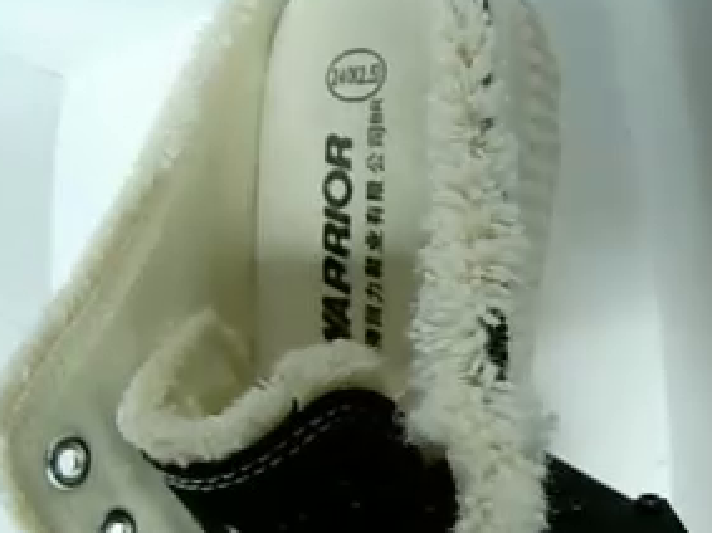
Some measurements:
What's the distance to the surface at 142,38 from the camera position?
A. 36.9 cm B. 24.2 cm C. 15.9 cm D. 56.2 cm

B

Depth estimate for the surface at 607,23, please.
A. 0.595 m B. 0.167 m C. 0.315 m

B

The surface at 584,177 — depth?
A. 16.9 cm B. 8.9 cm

A

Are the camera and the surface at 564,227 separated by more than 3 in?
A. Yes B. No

A

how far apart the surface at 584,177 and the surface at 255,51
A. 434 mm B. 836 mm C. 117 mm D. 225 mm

C

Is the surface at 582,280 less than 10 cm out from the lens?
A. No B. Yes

A

